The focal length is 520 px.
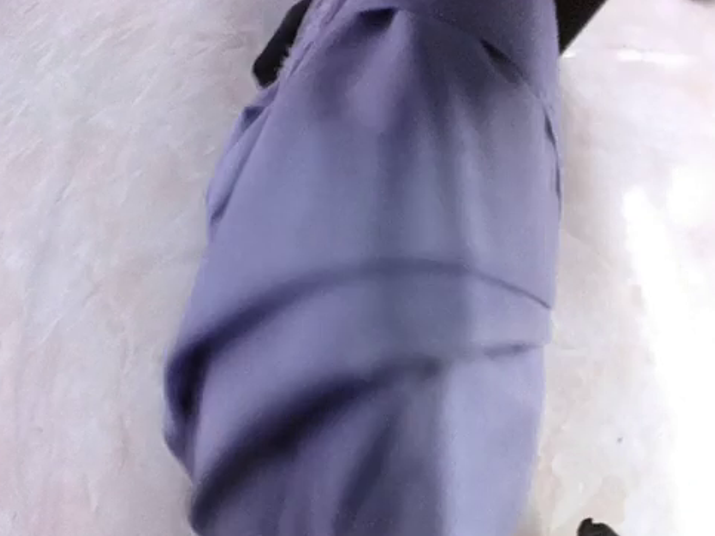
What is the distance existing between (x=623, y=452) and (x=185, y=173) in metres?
0.182

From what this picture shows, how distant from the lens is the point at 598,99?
0.161 m

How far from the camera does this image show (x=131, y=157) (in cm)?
21.9

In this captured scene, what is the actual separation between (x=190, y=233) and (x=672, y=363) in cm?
16.4

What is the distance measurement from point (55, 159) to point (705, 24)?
1.022ft

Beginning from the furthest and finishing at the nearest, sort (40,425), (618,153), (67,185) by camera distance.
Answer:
1. (67,185)
2. (40,425)
3. (618,153)

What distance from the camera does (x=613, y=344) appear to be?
0.415ft

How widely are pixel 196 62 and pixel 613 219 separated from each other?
20.1 cm

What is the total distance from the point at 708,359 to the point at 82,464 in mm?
202

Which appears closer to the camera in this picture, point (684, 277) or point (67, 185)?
point (684, 277)

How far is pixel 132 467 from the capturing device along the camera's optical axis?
0.153 m

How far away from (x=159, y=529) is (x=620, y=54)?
22.8 centimetres

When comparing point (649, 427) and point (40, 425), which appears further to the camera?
point (40, 425)

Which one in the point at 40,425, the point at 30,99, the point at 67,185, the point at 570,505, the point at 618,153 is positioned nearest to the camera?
the point at 570,505

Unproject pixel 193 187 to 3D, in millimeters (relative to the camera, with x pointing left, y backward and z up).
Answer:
(64, -197, 32)

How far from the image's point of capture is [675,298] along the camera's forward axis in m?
0.126

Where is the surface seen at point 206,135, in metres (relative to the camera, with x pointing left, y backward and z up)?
(0.063, -0.208, 0.055)

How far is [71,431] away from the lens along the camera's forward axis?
167 millimetres

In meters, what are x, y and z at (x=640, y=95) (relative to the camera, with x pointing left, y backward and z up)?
(-0.097, -0.157, 0.062)

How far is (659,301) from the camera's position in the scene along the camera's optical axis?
12.7cm

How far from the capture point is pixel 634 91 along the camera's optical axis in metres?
0.158

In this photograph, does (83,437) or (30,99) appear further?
(30,99)

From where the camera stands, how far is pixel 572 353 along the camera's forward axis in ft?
0.424
